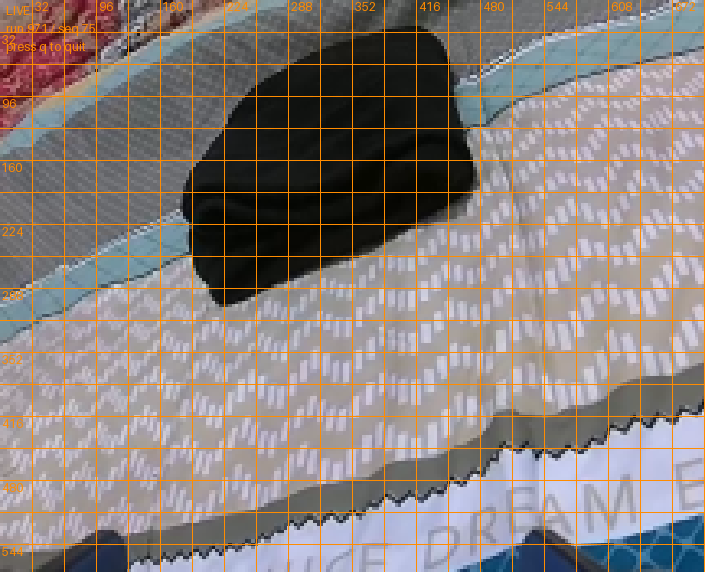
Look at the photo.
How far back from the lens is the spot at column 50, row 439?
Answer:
39.6 centimetres.
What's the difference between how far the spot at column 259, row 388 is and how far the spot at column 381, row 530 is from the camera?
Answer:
10.8 centimetres behind.
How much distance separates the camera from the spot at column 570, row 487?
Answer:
Somewhere near 21.0 centimetres.
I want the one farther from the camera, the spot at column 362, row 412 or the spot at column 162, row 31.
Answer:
The spot at column 162, row 31 sits farther back.
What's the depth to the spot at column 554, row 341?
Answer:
Depth: 26.1 centimetres.
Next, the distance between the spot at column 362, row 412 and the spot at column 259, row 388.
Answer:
They're about 7.4 centimetres apart.
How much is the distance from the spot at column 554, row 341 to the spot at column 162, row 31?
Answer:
My estimate is 74.6 centimetres.
